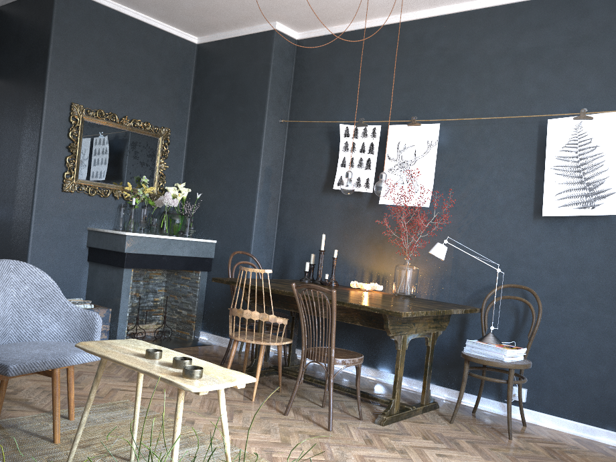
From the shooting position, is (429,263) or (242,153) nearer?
(429,263)

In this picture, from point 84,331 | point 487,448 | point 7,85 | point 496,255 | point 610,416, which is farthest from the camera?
point 7,85

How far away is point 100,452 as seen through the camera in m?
2.69

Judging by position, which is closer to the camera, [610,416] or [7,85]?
[610,416]

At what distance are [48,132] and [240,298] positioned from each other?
7.12ft

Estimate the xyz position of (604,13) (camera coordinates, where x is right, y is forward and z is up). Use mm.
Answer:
(1961, 3947, 1441)

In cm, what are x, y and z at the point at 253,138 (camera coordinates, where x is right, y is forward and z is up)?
(-50, 552, 85)

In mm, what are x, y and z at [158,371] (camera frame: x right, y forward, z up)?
(-532, 2102, -498)

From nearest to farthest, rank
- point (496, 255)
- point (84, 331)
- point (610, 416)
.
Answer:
point (84, 331) < point (610, 416) < point (496, 255)

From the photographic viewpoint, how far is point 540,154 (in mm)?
4131

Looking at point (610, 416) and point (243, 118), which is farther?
point (243, 118)

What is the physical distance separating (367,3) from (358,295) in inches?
93.1

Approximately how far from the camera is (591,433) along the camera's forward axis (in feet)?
12.3

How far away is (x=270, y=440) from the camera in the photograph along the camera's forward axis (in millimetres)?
3095

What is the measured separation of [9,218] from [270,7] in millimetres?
2920

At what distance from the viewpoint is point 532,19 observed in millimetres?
4250

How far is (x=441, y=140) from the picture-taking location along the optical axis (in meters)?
4.63

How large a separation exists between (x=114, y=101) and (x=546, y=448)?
451 cm

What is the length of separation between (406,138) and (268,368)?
82.7 inches

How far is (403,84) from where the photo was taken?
4889 mm

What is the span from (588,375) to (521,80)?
81.9 inches

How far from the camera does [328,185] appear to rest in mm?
5301

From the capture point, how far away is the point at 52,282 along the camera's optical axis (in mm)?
3079
